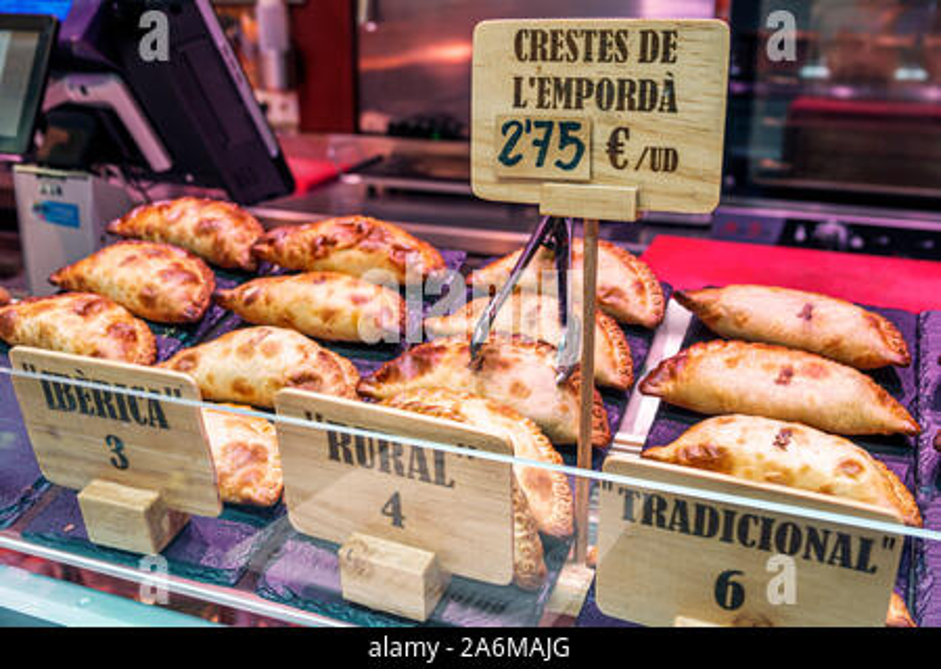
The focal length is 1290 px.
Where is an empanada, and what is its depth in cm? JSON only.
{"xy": [776, 387], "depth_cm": 85.1}
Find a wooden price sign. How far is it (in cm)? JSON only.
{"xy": [737, 555], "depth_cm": 62.6}
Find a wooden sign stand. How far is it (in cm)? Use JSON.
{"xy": [597, 136], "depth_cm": 66.4}
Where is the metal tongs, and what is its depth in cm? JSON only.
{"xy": [567, 316], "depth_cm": 86.2}
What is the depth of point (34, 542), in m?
0.77
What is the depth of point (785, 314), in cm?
92.6
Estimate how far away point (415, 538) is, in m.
0.69
